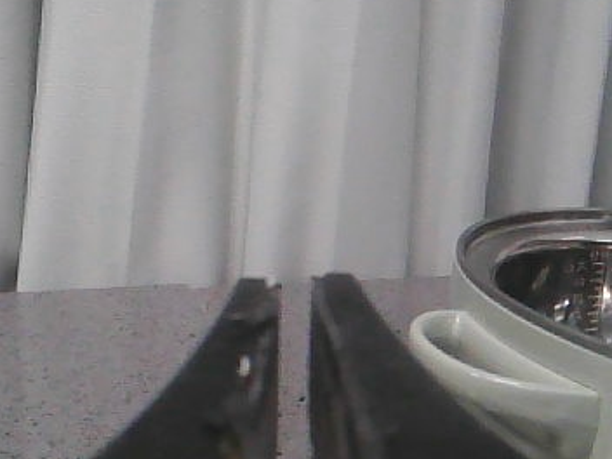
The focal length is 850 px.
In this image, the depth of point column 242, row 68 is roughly 27.5 in.
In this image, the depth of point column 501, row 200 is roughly 32.9 in.
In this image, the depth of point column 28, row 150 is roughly 25.3 in.
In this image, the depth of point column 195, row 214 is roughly 27.5 in.
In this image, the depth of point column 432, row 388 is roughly 3.3 in.
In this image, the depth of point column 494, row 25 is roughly 28.8 in.
